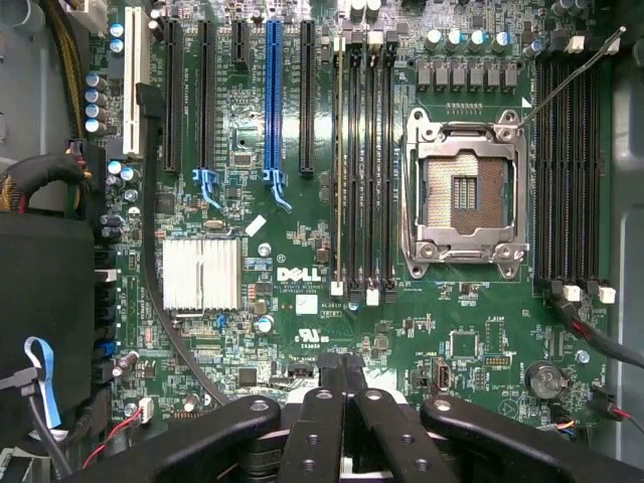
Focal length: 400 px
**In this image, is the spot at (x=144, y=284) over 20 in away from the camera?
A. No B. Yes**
A. No

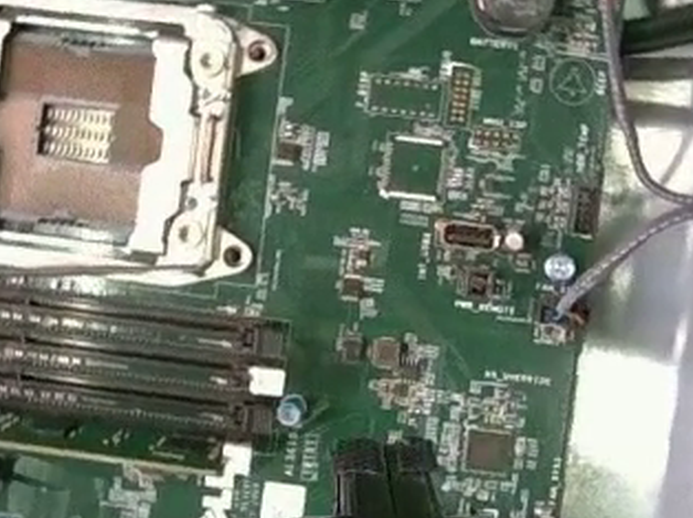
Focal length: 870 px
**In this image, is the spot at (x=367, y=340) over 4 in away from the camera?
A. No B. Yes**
B. Yes

